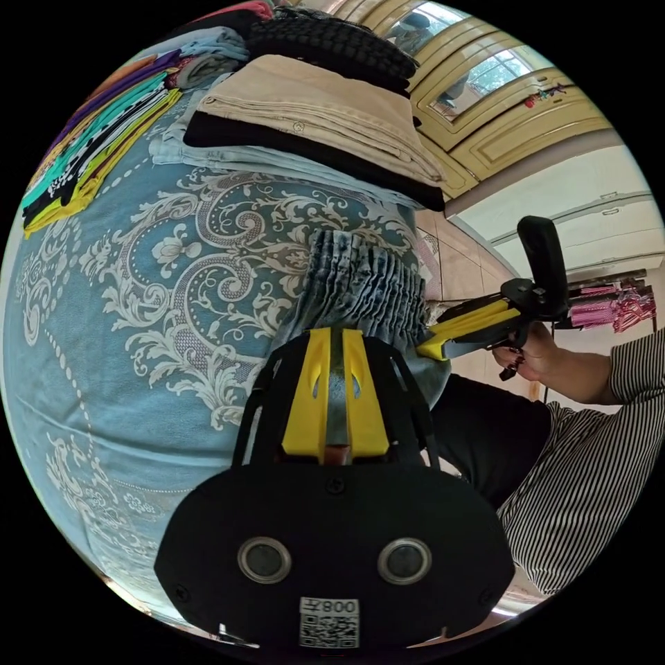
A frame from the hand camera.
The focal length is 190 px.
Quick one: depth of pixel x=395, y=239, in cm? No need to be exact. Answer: Roughly 27 centimeters
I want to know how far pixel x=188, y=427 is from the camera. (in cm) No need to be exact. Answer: Roughly 17 centimeters
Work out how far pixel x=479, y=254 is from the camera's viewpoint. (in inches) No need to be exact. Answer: Roughly 63 inches
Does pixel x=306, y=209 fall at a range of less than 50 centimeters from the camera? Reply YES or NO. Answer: YES
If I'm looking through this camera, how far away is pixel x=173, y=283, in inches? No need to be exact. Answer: Roughly 7 inches
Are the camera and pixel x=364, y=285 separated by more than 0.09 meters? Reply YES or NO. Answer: YES
